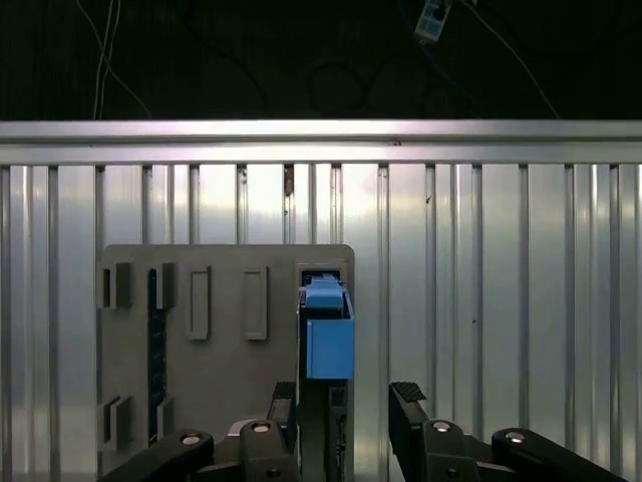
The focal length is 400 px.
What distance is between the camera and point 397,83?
114.6cm

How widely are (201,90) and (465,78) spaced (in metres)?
0.768

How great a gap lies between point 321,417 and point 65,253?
0.901 feet

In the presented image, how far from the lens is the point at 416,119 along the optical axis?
33.6 cm

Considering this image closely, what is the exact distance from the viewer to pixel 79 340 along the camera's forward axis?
1.098 ft

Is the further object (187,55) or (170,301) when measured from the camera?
(187,55)

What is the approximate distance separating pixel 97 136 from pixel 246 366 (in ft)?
0.754

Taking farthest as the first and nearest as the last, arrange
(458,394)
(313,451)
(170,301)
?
(458,394), (170,301), (313,451)

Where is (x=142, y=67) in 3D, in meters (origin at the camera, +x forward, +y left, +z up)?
(1.146, 0.510, 0.516)

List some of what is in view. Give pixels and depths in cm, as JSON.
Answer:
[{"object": "disk", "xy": [327, 337], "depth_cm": 17.6}]

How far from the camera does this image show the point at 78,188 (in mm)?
335

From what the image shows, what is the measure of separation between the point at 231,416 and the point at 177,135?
0.239 metres

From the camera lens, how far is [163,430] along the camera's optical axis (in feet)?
1.001

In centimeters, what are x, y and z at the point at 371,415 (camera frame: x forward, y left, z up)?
(33.6, -4.5, -14.4)

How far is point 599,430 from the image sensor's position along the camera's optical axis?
338 mm

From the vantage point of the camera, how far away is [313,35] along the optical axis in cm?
114.3

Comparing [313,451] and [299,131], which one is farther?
[299,131]

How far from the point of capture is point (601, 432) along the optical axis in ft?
1.110
